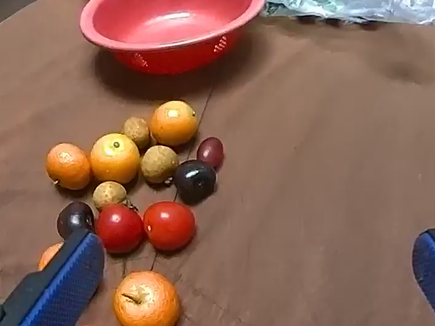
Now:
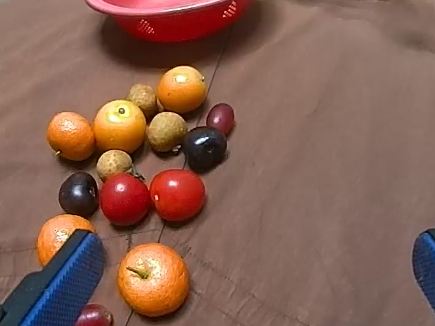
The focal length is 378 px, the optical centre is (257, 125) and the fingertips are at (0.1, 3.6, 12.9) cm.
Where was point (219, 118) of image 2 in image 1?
[209, 151]
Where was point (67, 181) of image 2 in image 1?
[65, 210]
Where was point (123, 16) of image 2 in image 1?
[118, 50]
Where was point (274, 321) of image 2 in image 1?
out of view
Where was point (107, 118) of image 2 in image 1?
[102, 151]
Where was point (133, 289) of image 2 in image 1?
[127, 313]
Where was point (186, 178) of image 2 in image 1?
[177, 210]
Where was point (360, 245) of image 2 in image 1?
[342, 274]
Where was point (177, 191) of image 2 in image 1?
[169, 222]
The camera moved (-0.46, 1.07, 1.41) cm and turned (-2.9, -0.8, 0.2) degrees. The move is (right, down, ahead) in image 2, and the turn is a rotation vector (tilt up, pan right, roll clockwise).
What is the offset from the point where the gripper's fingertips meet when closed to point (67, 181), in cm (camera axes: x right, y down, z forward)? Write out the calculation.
Same point in image 1: (65, 210)
Lens distortion: too large to triangulate
Depth by eye ≈ 22.0 cm
Right of the camera ≈ -12.2 cm
Down from the camera ≈ 3.6 cm
Offset = (right, down, depth) − fingertips = (-12.2, 3.6, 22.0) − (0.1, 3.6, 12.9) = (-12.3, 0.0, 9.1) cm
Between the fingers? no
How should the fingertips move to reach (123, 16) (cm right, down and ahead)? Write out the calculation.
Same point in image 1: (118, 50)
Lens distortion: too large to triangulate
Depth by eye ≈ 29.1 cm
Right of the camera ≈ -11.1 cm
Down from the camera ≈ -9.0 cm
Offset = (right, down, depth) − fingertips = (-11.1, -9.0, 29.1) − (0.1, 3.6, 12.9) = (-11.2, -12.6, 16.2) cm
Between the fingers? no
